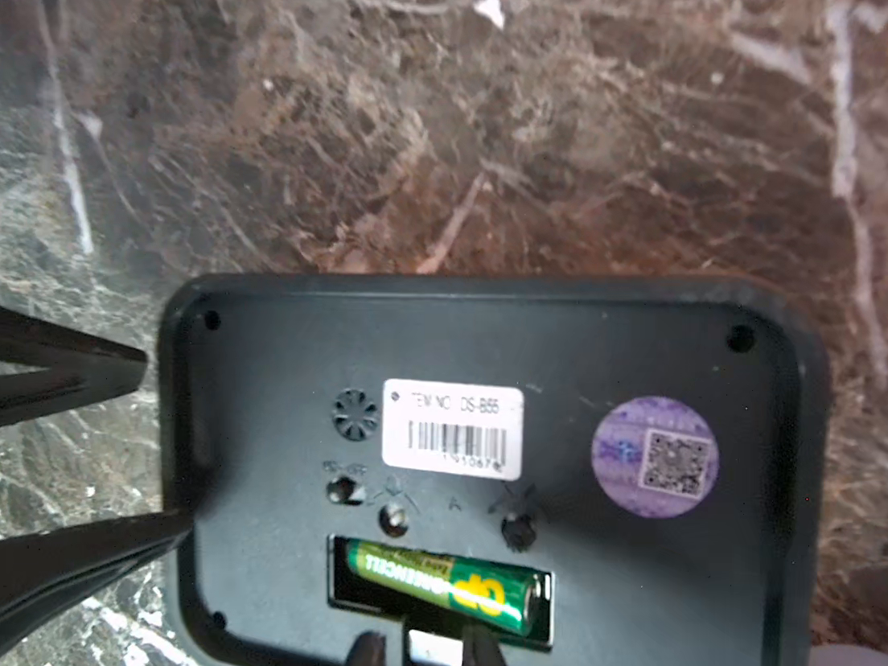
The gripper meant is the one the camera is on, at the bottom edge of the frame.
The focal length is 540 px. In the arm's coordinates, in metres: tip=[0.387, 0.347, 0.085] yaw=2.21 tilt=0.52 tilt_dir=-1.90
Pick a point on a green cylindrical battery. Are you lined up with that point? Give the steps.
Green cylindrical battery: pixel (486, 589)
Spot straight below the gripper: (452, 596)
Offset right in the picture: about 0.007 m
Offset up in the picture: about 0.002 m
Picture right, in the arm's axes = (cos(yaw), sin(yaw)) = (cos(2.21), sin(2.21)) = (-0.597, 0.803)
Picture up, in the arm's axes = (-sin(yaw), cos(yaw)) = (-0.803, -0.597)
Move = offset right * picture right + offset up * picture up = 0.007 * (-0.597, 0.803) + 0.002 * (-0.803, -0.597) = (-0.006, 0.004) m
Goal = tip + move = (0.387, 0.347) + (-0.006, 0.004) = (0.381, 0.351) m
Length of the move = sqrt((-0.006)^2 + 0.004^2) = 0.007 m
Lined up (within 0.02 m)? 0.007 < 0.02, so yes
